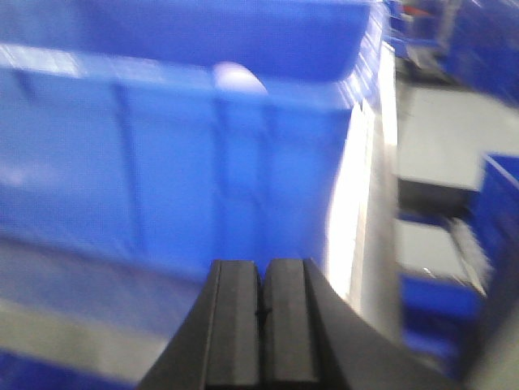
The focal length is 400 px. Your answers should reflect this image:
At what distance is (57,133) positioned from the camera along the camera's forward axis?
0.269 metres

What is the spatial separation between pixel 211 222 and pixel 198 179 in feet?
0.112

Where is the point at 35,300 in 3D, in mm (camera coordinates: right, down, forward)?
(-155, 83, 281)

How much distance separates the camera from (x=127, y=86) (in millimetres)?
236

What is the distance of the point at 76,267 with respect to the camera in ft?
1.009

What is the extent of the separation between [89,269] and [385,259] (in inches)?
8.81

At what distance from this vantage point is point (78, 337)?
27.4cm

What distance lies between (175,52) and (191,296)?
1.217 ft

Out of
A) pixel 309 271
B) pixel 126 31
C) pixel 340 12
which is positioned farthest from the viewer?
pixel 126 31

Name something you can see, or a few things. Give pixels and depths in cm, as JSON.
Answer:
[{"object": "blue bin", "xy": [161, 155], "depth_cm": 25.8}]

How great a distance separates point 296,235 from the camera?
26.9 centimetres

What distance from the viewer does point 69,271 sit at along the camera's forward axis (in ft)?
0.994

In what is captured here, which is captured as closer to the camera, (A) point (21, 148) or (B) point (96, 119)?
(B) point (96, 119)

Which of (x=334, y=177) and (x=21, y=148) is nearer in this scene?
(x=334, y=177)

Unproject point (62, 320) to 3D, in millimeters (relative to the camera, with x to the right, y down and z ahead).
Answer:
(-131, 93, 272)

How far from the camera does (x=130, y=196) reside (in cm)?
28.2

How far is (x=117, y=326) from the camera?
0.271 meters

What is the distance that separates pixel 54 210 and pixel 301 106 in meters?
0.210
